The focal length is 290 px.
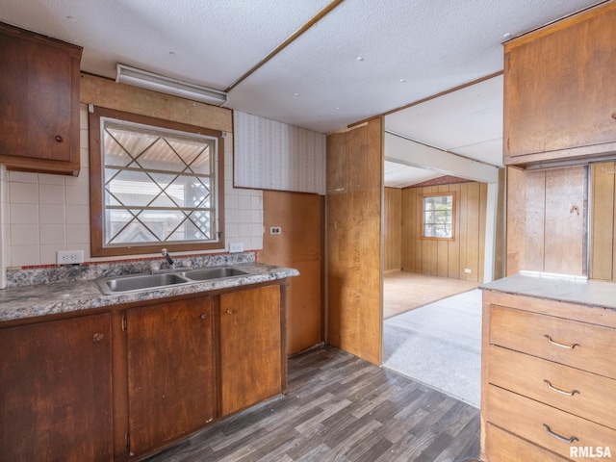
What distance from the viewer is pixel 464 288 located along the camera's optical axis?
596cm

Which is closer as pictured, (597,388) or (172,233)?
(597,388)

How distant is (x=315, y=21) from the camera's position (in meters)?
1.50

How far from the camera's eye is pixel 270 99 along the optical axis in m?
2.42

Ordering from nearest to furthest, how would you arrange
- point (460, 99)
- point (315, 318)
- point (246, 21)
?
point (246, 21) → point (460, 99) → point (315, 318)

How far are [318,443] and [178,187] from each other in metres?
2.14

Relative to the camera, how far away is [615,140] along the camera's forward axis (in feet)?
4.53

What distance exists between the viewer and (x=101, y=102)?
2025 millimetres

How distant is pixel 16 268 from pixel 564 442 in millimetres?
3045

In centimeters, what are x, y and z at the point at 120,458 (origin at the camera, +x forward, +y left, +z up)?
(160, 104, -126)

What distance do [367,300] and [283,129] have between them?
195 centimetres

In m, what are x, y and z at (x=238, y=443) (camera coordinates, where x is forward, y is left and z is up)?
(1.81, 0.44, -1.34)

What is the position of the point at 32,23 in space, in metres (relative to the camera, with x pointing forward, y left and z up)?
(1.51, 1.45, 1.09)

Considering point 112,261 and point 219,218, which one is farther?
point 219,218

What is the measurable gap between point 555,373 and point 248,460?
1.67 metres

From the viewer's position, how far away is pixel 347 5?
1374 millimetres

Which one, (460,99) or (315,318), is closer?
(460,99)

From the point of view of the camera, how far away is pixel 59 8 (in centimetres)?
141

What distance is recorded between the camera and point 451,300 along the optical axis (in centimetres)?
503

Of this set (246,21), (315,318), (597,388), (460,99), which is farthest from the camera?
(315,318)

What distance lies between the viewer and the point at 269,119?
2.88m

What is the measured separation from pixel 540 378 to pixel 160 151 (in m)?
2.84

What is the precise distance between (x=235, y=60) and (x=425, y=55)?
1.20 m
